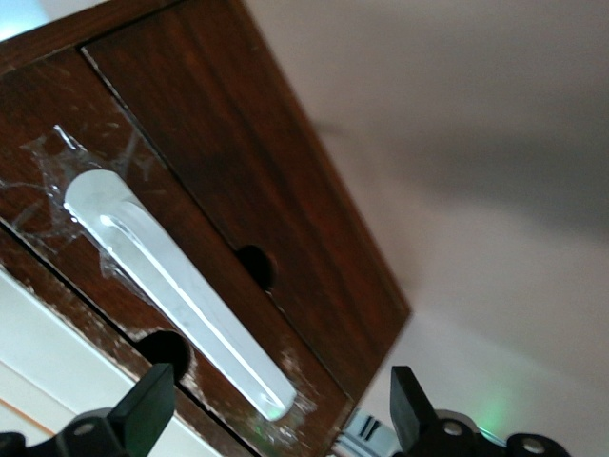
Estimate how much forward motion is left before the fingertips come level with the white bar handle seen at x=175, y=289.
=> ~2.0 in
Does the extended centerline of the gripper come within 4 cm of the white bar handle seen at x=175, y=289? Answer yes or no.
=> no
